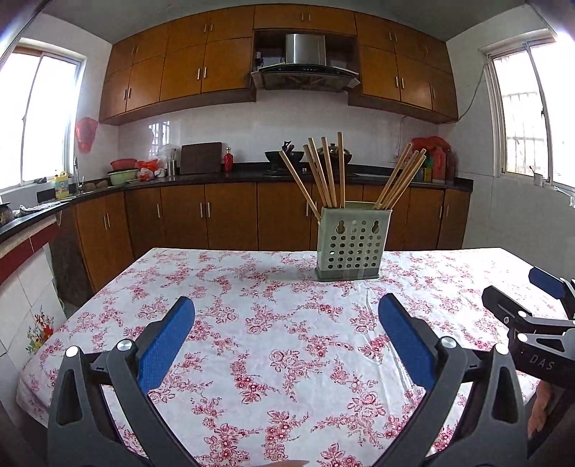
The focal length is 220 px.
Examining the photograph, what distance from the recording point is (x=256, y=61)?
156.6 cm

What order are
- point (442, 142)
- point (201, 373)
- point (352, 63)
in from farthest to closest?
point (442, 142)
point (352, 63)
point (201, 373)

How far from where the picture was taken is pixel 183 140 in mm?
1896

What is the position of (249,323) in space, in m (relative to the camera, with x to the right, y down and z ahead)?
(-0.054, 0.127, 0.294)

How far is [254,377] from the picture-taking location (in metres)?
0.202

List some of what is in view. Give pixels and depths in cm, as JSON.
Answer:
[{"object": "bench", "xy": [273, 345], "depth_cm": 25.4}]

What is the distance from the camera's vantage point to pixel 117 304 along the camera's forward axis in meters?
0.281

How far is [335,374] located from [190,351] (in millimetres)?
174

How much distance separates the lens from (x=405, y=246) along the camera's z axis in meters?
1.661

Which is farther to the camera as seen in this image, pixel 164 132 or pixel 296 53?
pixel 164 132

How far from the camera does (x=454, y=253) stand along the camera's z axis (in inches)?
21.30

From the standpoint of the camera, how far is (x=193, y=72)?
1.372 metres

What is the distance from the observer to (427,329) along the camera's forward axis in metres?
0.072

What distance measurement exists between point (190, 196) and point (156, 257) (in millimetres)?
1120

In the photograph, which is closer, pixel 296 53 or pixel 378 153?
pixel 296 53

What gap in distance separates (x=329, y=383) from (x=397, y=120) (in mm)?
2416

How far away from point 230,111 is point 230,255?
6.050 ft

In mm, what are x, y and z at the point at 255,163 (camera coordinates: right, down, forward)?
(-295, -645, 1982)
